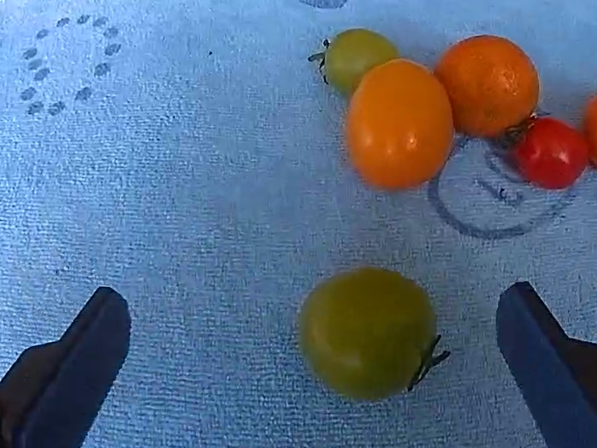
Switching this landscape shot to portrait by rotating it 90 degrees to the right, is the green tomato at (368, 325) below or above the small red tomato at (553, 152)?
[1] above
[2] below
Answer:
[1]
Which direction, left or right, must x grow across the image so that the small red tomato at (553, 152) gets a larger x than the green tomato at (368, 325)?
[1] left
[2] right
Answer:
[2]
